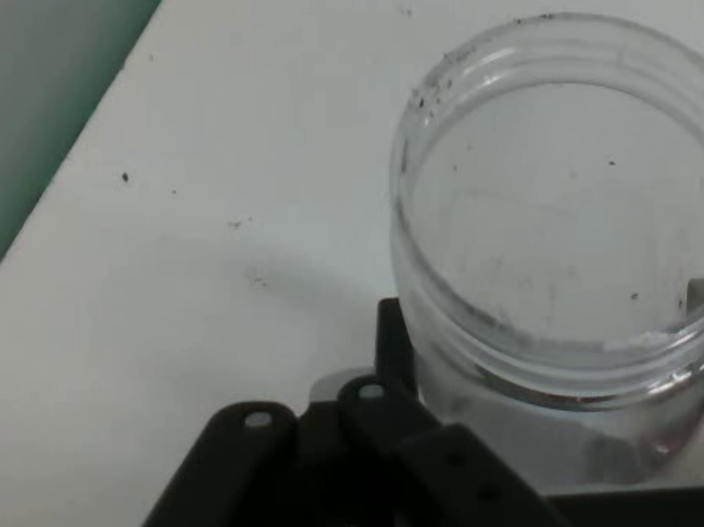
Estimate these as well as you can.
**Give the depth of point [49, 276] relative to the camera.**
It's 33.4 centimetres away.

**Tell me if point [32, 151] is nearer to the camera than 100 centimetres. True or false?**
true

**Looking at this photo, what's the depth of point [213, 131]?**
Somewhere near 35.5 centimetres.

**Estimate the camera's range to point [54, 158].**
59.6 centimetres or so.

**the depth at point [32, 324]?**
It's 32.7 centimetres away.

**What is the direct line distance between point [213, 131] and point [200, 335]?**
Just about 8.0 centimetres.

